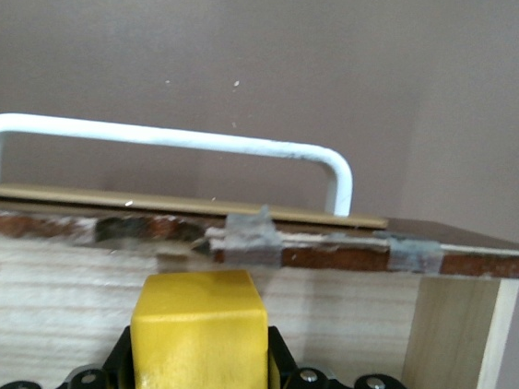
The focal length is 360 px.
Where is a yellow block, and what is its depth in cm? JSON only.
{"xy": [198, 323], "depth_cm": 12.7}
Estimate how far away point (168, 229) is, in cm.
13.6
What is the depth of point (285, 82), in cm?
29.3
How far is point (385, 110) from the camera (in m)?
0.305
